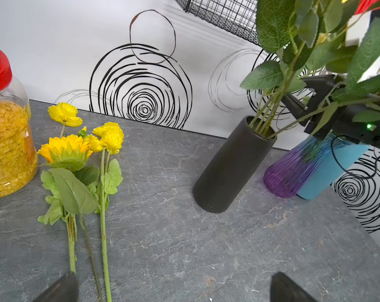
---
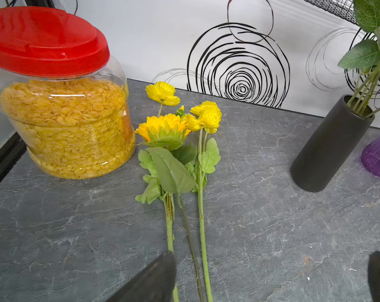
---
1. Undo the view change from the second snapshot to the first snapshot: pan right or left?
left
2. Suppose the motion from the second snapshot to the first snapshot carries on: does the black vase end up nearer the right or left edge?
left
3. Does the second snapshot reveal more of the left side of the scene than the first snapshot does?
yes
